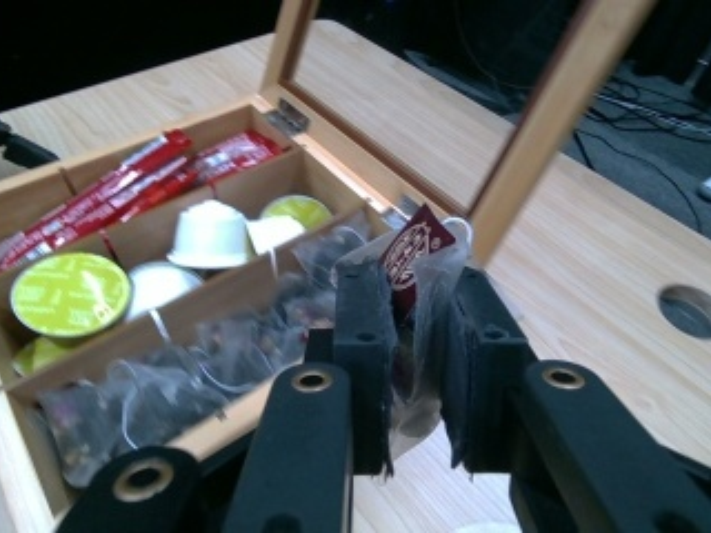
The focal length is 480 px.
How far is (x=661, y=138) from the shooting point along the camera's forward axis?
64.04 inches

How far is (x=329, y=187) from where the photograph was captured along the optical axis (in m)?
0.33

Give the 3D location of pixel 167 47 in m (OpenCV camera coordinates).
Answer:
(-0.557, -0.650, 1.439)

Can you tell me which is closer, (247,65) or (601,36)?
(601,36)

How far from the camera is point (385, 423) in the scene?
0.255 feet

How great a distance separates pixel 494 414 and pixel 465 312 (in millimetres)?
18

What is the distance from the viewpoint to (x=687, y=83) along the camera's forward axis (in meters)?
1.85

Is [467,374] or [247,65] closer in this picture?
[467,374]

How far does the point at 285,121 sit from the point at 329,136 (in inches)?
1.87

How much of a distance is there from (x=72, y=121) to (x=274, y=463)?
51.6cm

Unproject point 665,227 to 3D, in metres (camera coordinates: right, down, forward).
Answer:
(0.264, -0.033, 0.403)

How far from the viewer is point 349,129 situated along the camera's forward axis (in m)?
0.32

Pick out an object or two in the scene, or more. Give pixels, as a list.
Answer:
- tea bag (414, 252)

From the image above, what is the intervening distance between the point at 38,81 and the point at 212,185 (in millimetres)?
1362

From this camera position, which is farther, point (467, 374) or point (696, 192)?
point (696, 192)

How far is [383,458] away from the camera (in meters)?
0.08

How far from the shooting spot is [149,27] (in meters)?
1.38

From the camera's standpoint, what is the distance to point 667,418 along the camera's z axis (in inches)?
11.49
